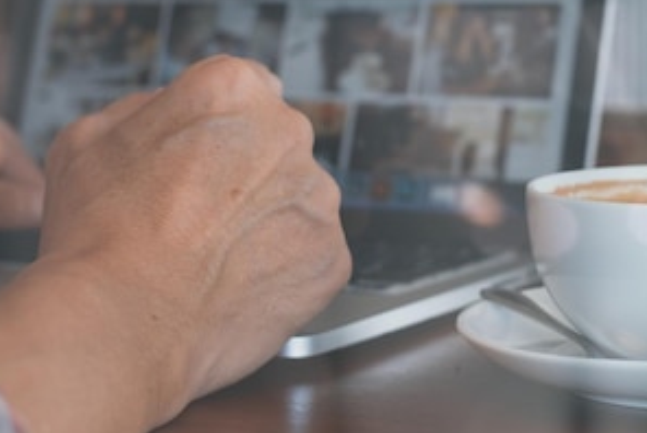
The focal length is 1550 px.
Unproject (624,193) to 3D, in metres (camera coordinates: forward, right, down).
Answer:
(0.50, 0.10, -0.01)

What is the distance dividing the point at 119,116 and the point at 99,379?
0.15m

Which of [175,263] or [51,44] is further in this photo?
[51,44]

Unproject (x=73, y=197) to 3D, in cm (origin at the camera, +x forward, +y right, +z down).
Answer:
(50, -8, -1)

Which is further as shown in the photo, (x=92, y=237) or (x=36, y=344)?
(x=92, y=237)

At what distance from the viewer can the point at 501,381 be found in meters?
0.49

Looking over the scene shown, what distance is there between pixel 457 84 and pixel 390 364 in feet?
0.89

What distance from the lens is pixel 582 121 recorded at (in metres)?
0.73

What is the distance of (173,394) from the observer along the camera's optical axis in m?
0.45

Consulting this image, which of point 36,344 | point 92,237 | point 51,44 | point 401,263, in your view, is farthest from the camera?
point 51,44

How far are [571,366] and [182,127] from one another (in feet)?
0.51

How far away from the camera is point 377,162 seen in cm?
77

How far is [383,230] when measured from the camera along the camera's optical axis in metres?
0.75

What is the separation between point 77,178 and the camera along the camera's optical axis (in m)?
0.51

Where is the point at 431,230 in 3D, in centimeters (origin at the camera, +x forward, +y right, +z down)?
(75, 5, 1)

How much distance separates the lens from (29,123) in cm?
87

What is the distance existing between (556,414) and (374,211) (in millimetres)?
316

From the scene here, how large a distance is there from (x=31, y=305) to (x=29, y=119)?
48 cm

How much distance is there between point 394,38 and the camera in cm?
78

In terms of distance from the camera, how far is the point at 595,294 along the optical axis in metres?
0.46

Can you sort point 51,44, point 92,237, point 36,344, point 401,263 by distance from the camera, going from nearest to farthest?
point 36,344 < point 92,237 < point 401,263 < point 51,44

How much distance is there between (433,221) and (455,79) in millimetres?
73

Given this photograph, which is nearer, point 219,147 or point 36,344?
point 36,344
